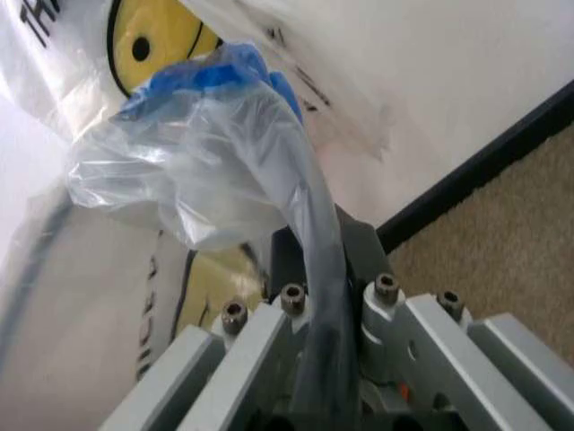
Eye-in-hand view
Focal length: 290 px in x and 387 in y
Distance of the surface at [537, 211] from the lens? (in mm) -> It's about 373 mm away.
distance from camera to the surface at [363, 204]? (in mm) -> Looks like 445 mm.
Given the surface at [14, 182] and the surface at [23, 50], return the one farther from the camera. -> The surface at [14, 182] is the farther one.
What's the distance from my viewpoint to the surface at [462, 94]? (in mm) -> Close to 356 mm.
Looking from the camera, how much further away is the surface at [546, 237] than the surface at [303, 318]? (in mm) -> Roughly 266 mm farther from the camera.
